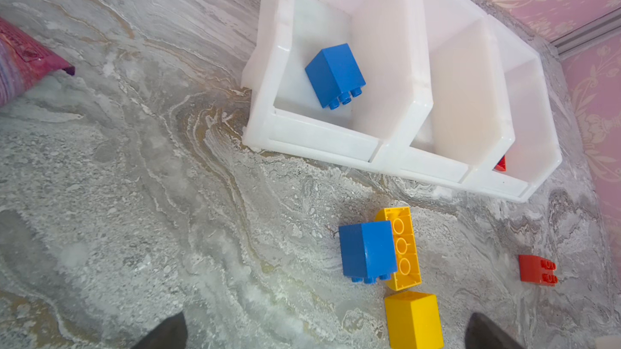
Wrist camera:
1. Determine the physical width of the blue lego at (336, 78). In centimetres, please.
4.3
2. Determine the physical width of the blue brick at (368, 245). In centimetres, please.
4.3
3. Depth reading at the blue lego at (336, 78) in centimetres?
24.1
